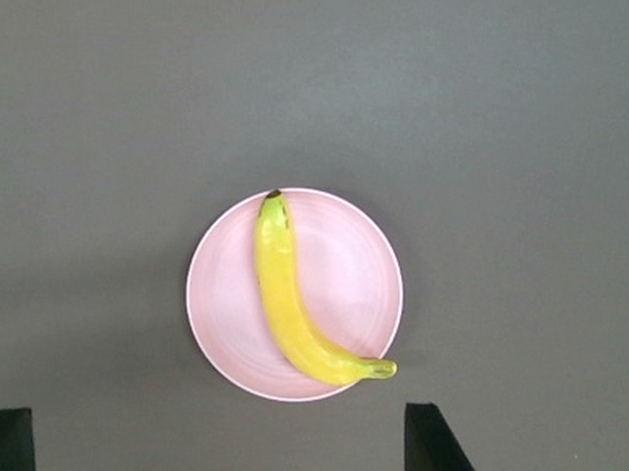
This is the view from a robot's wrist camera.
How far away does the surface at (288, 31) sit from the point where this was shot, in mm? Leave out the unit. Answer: 569
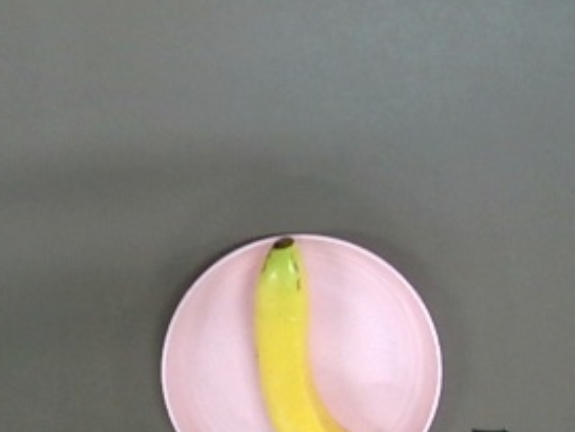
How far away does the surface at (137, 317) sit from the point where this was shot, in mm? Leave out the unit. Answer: 599
